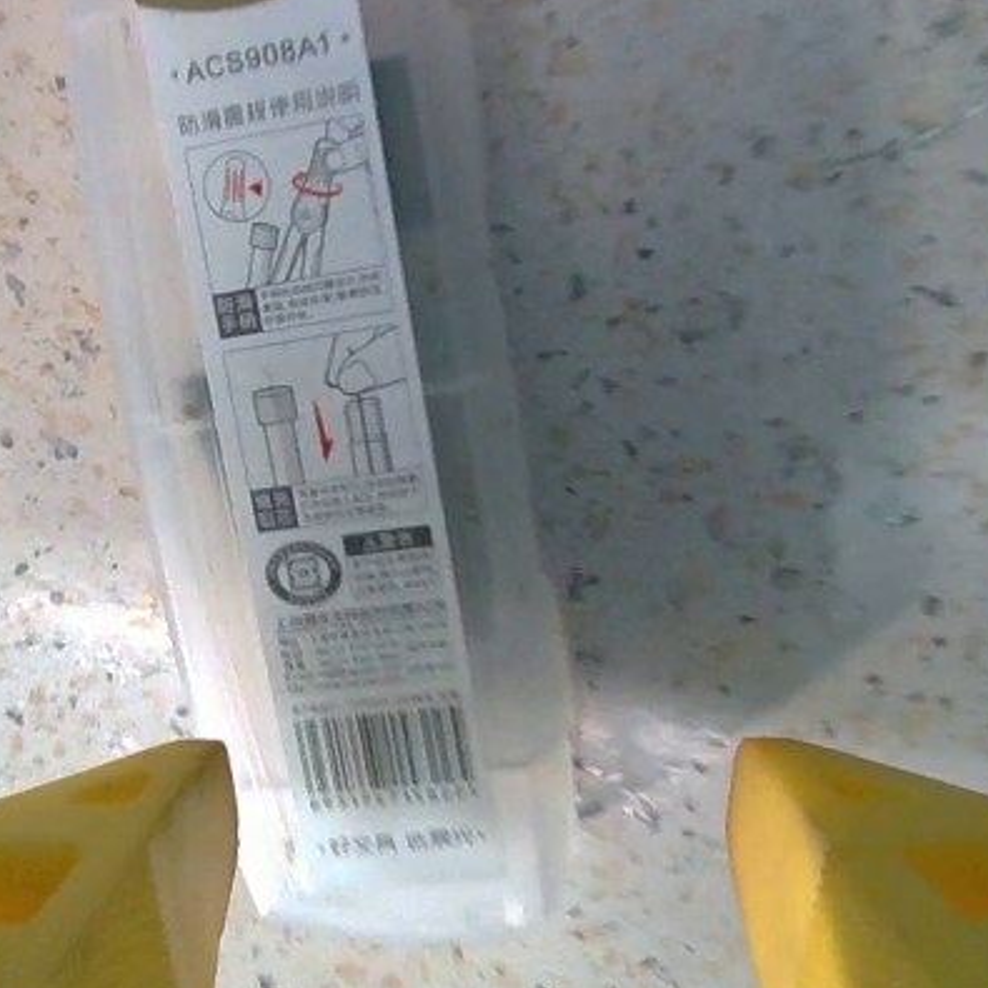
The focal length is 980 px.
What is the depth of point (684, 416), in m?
0.121
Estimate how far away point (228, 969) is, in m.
0.142
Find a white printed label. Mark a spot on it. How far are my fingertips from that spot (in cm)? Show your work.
Where the fingertips would meet: at (481, 791), depth ≈ 9.3 cm
White printed label: at (258, 81), depth ≈ 10.4 cm
Forward = object depth − fingertip depth = 10.4 − 9.3 = 1.1 cm
Right of the fingertips ≈ -2.4 cm
Down from the fingertips ≈ -7.2 cm
Total distance = √(forward² + right² + down²) = √(1.1² + (-2.4)² + (-7.2)²) = 7.7 cm
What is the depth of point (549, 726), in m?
0.114
